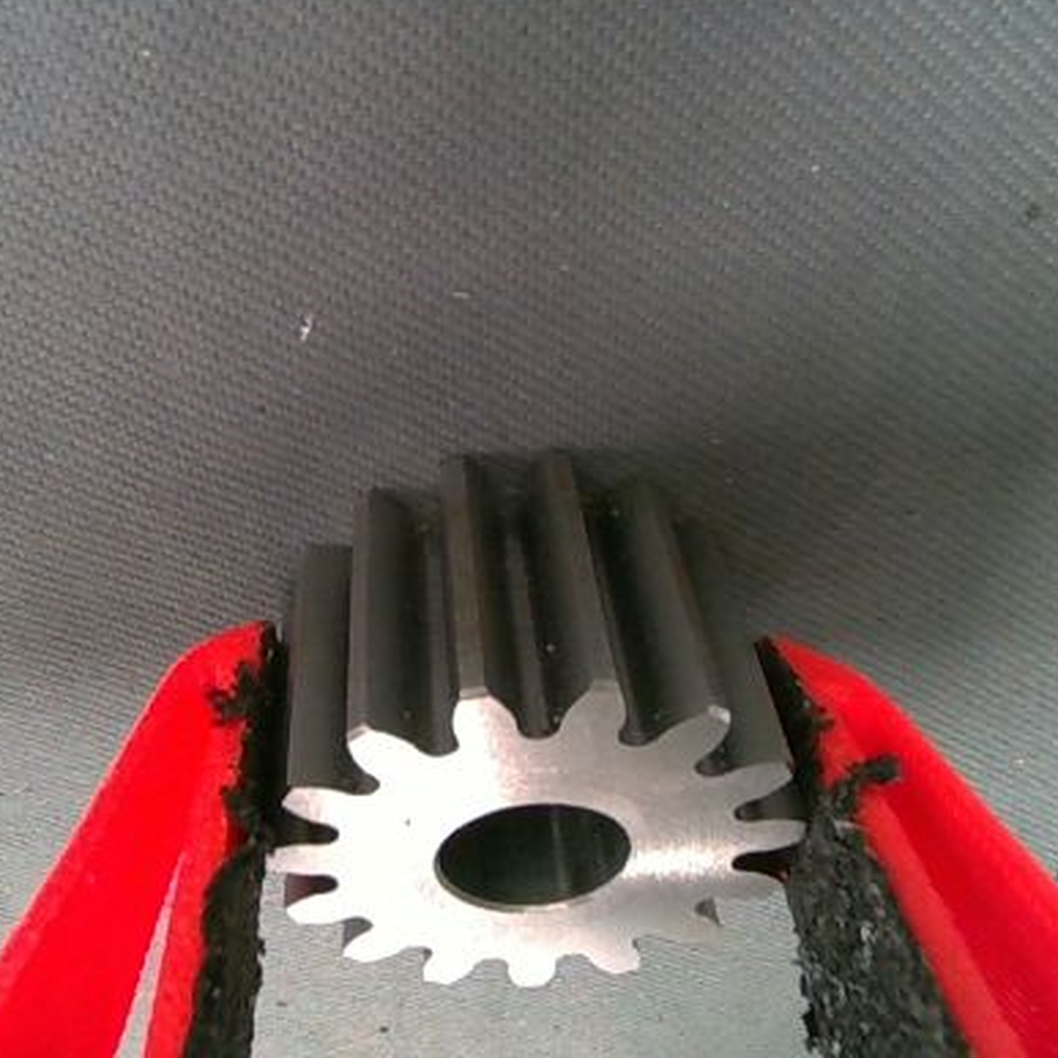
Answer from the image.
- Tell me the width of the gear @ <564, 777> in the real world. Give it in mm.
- It measures about 36 mm.
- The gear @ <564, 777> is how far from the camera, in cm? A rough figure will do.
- The camera is 7 cm from the gear @ <564, 777>.
